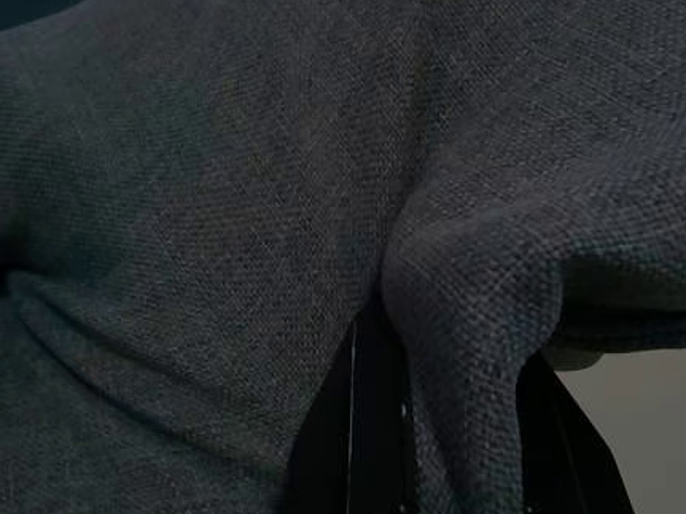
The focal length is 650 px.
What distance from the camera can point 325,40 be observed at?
10.8 cm

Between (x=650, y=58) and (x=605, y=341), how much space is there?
0.126ft

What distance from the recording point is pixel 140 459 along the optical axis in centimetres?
9.8

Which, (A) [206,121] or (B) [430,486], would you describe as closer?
(B) [430,486]

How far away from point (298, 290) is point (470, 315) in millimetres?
38

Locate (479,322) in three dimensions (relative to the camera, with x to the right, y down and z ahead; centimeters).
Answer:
(1.4, 0.7, 6.7)

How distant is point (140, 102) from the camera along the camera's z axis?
0.111m

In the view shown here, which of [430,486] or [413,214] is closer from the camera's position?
[430,486]

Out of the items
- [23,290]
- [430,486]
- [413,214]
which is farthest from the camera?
[23,290]

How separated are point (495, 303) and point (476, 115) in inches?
1.60

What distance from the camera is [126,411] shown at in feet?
0.335

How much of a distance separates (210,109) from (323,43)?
0.071ft

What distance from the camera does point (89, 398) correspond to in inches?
4.17

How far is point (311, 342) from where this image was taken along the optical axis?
99 millimetres

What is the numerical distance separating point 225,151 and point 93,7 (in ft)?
0.151

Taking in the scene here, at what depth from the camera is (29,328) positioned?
11.6cm

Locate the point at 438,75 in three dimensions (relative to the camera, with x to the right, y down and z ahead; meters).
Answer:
(0.015, -0.029, 0.103)

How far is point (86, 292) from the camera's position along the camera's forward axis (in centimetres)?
10.8

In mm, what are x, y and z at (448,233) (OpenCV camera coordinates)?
(13, -3, 77)

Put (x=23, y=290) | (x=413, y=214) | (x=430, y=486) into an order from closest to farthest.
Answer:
(x=430, y=486)
(x=413, y=214)
(x=23, y=290)

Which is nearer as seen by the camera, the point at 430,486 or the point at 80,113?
the point at 430,486

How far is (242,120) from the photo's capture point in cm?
10.6

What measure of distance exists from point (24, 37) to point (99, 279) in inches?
1.98
